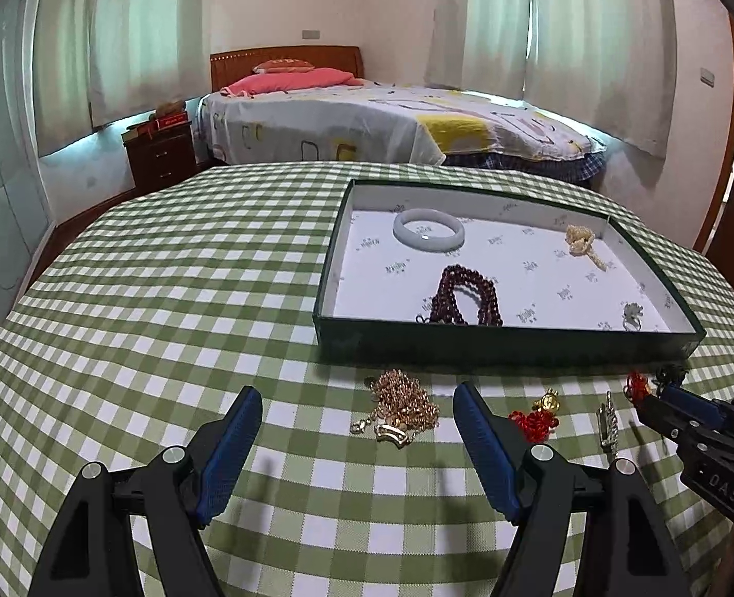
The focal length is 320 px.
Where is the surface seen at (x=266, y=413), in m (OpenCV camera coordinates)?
(-0.053, 0.061, 0.155)

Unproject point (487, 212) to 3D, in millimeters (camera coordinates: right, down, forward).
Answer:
(136, -97, 330)

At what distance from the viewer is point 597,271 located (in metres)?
0.271

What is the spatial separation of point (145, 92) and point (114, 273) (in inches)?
87.32

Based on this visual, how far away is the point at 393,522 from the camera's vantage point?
11.4 centimetres

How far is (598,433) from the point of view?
141mm

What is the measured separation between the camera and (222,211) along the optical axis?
347 millimetres

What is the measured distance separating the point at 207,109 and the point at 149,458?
2.192 meters

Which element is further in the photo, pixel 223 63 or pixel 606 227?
pixel 223 63

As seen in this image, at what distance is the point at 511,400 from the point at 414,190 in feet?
0.780

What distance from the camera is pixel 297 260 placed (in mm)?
264

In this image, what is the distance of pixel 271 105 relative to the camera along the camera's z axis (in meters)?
0.976

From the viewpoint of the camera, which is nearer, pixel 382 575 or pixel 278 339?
pixel 382 575

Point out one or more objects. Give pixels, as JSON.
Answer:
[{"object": "gold chain", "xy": [401, 407]}]

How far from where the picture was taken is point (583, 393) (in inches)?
6.42

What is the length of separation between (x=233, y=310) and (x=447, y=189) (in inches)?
9.67

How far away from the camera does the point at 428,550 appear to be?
0.103 m

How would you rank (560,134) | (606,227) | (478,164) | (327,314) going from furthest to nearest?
(560,134) → (478,164) → (606,227) → (327,314)
